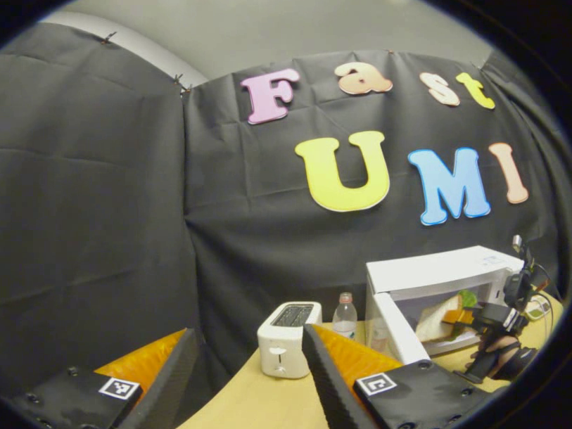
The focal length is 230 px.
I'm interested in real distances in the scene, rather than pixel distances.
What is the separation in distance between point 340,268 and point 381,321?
1.450 ft

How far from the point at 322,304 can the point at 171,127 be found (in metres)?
1.081

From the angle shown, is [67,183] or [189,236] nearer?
[67,183]

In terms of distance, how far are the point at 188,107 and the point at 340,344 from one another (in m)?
1.271

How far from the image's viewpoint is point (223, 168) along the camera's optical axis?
905 mm

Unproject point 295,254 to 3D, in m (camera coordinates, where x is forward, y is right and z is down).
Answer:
(0.815, 0.036, 0.165)

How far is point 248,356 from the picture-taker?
85.3 centimetres

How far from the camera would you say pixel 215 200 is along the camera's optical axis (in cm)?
88.4

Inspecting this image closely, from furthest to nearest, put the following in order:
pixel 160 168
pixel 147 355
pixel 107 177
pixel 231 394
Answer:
pixel 160 168 → pixel 107 177 → pixel 231 394 → pixel 147 355

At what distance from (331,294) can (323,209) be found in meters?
0.352

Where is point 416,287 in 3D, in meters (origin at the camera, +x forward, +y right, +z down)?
(0.393, 0.283, 0.165)

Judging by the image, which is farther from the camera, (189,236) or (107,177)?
(189,236)

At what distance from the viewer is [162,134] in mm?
821

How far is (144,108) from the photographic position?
28.74 inches

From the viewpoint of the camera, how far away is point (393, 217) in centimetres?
76.2

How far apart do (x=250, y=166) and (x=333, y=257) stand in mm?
517

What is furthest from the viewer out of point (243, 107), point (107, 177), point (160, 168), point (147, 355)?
point (243, 107)

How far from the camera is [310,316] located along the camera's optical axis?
51.9cm

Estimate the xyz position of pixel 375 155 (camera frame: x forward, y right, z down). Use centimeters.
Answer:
(79.2, 34.9, -25.8)

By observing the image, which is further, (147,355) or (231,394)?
(231,394)

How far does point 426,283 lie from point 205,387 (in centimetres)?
100.7

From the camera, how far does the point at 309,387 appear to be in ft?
1.285

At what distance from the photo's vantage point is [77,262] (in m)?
0.389
